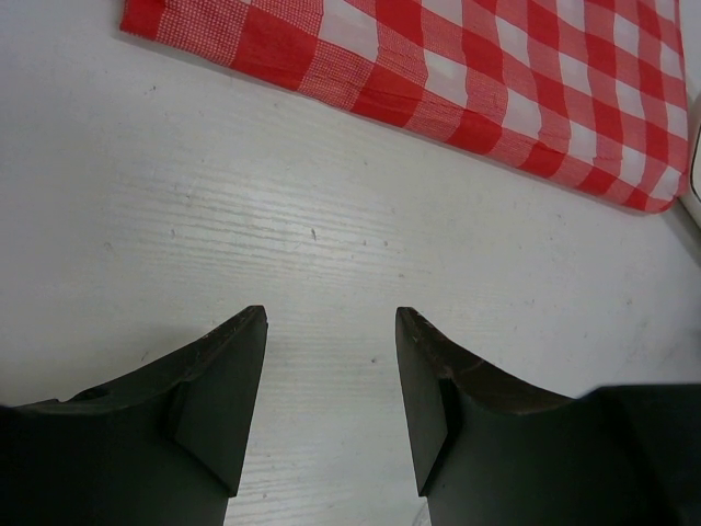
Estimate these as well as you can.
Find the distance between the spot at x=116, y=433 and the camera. ~2.1 in
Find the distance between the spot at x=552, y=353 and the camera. ~12.0 in
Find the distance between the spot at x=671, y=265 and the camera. ~16.0 in
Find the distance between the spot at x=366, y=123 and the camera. ~9.2 in
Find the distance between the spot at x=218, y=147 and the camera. ~7.5 in
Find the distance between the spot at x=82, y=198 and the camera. ~6.4 in
